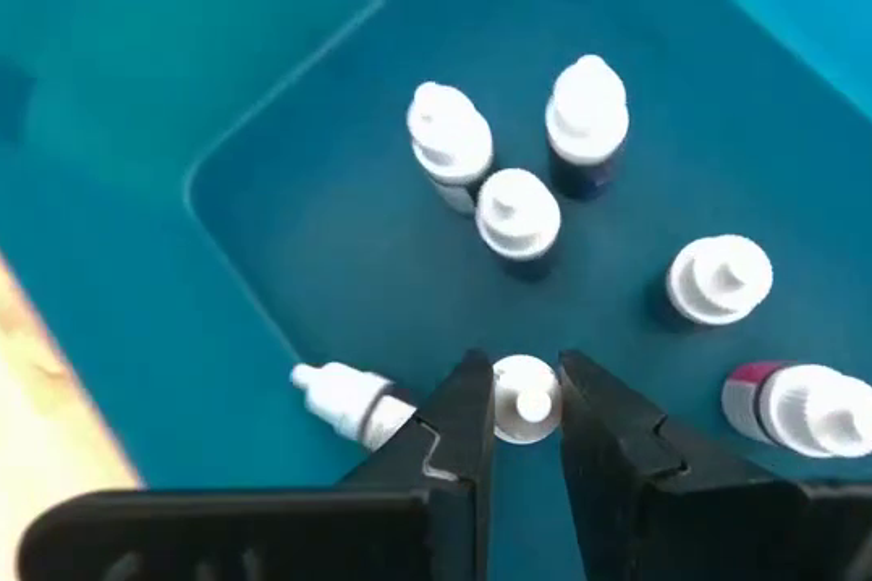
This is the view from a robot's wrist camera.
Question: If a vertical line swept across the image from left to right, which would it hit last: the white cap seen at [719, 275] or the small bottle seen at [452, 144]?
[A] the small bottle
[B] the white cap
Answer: B

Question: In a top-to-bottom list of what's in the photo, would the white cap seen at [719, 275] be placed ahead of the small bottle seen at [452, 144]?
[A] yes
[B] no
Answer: B

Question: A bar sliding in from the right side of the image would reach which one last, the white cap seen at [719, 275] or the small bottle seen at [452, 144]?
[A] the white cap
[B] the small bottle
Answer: B

